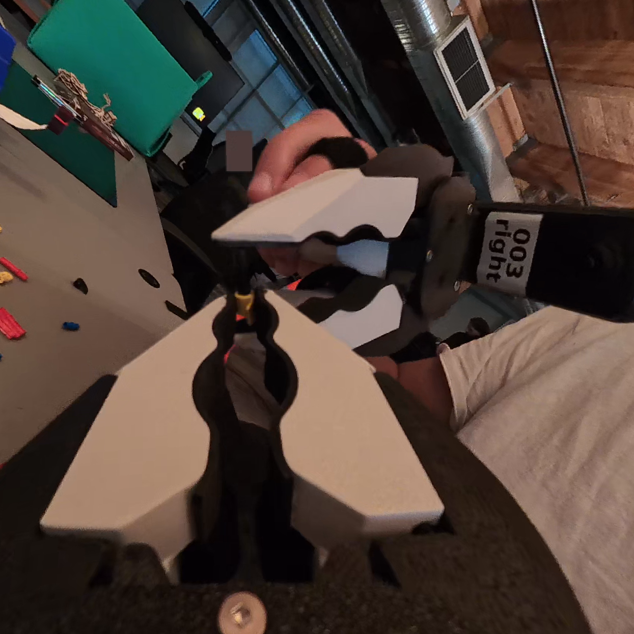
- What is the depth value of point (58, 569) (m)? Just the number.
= 0.051
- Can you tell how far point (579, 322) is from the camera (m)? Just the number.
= 0.367
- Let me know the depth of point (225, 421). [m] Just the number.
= 0.362
